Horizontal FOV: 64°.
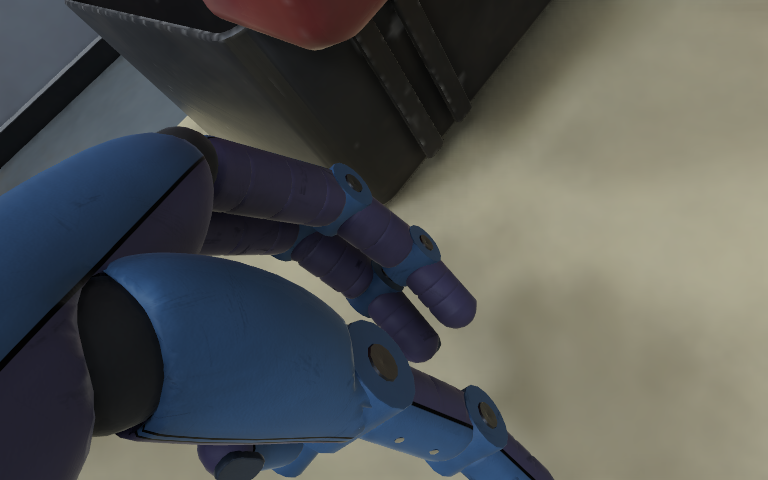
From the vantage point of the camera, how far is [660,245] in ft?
0.78

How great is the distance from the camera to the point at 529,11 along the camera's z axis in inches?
13.27

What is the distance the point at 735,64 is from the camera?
0.27 meters

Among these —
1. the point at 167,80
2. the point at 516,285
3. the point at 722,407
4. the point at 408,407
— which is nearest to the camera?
the point at 408,407

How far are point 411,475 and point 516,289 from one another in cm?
8.5

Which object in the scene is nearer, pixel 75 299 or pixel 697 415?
pixel 75 299

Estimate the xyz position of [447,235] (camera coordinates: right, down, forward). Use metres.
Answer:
(0.030, -0.002, 0.289)

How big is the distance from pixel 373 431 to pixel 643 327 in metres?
0.13

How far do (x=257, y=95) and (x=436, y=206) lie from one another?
0.328 ft

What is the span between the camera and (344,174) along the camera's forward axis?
0.18m

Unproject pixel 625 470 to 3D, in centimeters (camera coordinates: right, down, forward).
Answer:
(7.8, 7.4, 19.9)

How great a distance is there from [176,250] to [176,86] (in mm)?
280

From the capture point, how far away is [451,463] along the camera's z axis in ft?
0.49

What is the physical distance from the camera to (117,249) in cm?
9.1

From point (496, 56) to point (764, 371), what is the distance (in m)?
0.20

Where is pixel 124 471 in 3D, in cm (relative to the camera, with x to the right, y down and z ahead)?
(-12.6, 11.2, 30.0)

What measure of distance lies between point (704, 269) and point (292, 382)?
0.18 metres

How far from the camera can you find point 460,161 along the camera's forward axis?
1.026 ft

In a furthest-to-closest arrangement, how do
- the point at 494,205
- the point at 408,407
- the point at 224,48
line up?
the point at 494,205, the point at 224,48, the point at 408,407

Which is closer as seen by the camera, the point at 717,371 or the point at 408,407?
the point at 408,407

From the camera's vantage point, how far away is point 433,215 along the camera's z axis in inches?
11.84

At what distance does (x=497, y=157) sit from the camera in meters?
0.30

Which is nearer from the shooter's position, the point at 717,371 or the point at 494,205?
the point at 717,371
